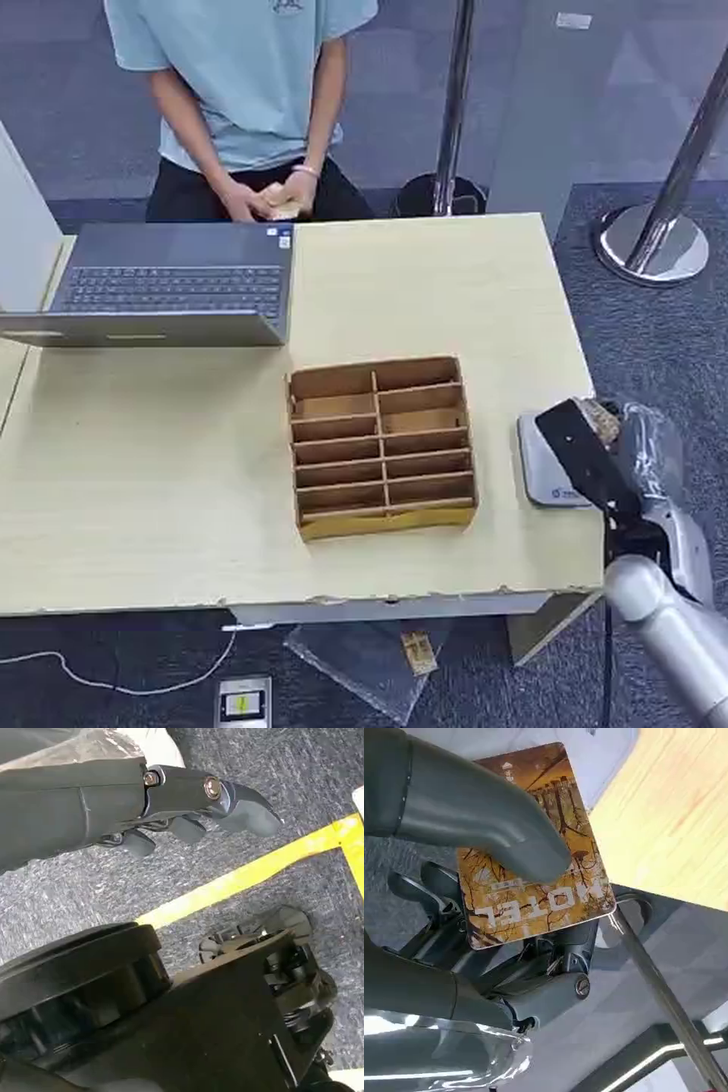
- Please identify which of the spot at pixel <708, 892> and the spot at pixel <657, 917> is nearest the camera.
- The spot at pixel <708, 892>
- how far between the spot at pixel <657, 917> and the spot at pixel <657, 1062>
Answer in m.
- 1.63 m
- I'd like to know the distance between the spot at pixel <690, 975> and the spot at pixel <620, 793>. Answer in m.
- 2.37 m
- Please tell me the depth of the spot at pixel <657, 1062> as seen from the camera. Answer in m.
- 2.68 m
- How far is the spot at pixel <690, 975> from where the picture was taken? Answer in m.
- 2.31 m
- Calculate the distance from the spot at pixel <620, 987> to the spot at pixel <708, 892>. Answer in m.
- 1.81 m
